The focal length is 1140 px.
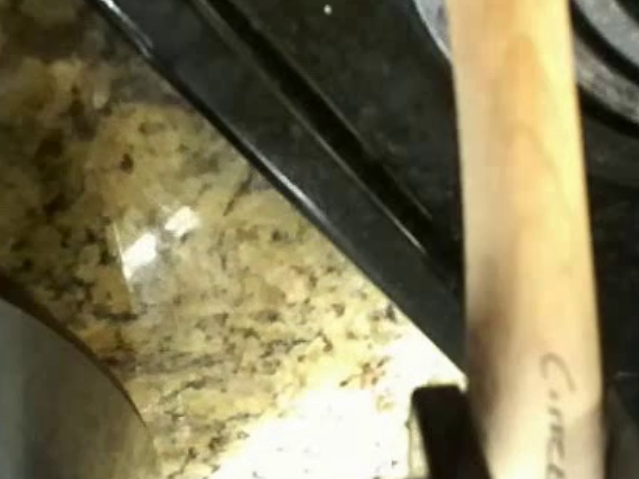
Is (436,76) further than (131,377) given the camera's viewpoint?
No

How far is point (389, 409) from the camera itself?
1.367 ft

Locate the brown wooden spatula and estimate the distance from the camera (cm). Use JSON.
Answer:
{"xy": [513, 136], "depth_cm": 15.9}

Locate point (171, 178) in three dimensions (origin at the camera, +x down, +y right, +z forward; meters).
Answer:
(-0.017, -0.043, 0.338)

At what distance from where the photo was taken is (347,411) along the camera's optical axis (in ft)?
1.351

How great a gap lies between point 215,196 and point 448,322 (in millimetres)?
83

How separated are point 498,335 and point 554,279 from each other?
11 mm

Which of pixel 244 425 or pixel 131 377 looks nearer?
pixel 131 377

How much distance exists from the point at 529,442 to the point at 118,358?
0.236 meters

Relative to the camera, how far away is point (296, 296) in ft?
1.230

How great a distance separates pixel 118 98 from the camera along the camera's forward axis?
1.046 feet

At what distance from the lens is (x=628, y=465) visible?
0.152 meters

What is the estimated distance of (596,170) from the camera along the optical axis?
0.299m

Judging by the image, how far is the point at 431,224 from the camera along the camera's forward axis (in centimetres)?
30.0

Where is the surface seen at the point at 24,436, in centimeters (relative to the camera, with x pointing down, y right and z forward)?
(4.7, -7.0, 26.8)

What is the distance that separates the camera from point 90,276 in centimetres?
35.1

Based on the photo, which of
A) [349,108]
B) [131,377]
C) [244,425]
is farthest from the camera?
[244,425]

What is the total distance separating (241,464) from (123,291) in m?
0.094
